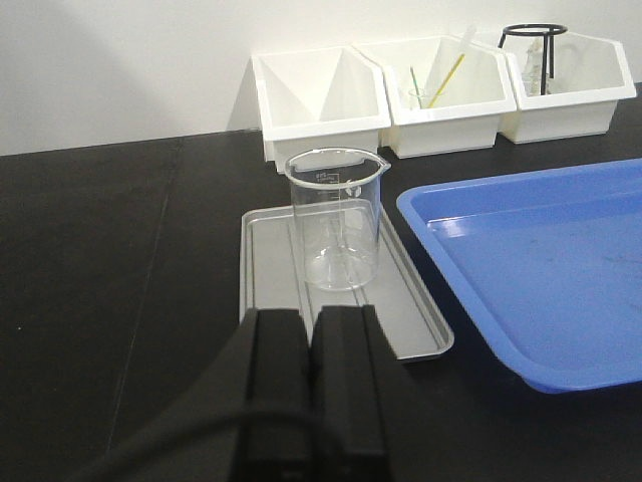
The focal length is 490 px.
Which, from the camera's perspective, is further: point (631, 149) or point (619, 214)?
point (631, 149)

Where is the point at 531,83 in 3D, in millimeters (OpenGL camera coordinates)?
(309, 187, -681)

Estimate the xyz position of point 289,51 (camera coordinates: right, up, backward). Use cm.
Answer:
(-2.8, 25.8, -75.9)

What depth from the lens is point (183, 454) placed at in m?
0.07

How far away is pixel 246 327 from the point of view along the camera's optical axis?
10.1cm

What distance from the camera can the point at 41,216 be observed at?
571mm

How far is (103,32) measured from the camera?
71.2cm

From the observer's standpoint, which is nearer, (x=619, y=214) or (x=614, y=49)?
(x=619, y=214)

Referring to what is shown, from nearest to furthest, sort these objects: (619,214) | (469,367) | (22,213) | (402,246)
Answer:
(469,367) < (402,246) < (619,214) < (22,213)

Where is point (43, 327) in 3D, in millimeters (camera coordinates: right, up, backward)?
(-207, -85, -390)

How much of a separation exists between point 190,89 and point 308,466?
2.485ft

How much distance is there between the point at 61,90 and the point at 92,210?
0.27 metres

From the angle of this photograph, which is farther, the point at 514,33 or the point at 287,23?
the point at 287,23

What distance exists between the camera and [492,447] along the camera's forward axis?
26.9 centimetres

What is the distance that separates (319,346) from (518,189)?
0.44 m

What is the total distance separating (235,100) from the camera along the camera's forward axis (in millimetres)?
784

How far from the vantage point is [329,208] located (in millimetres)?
358

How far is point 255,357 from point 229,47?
72.1 centimetres

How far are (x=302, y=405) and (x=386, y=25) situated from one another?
2.517ft

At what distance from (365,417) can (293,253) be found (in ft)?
1.25

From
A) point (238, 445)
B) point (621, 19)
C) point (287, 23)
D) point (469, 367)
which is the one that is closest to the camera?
point (238, 445)

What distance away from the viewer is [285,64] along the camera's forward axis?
759mm

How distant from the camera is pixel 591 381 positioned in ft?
0.87
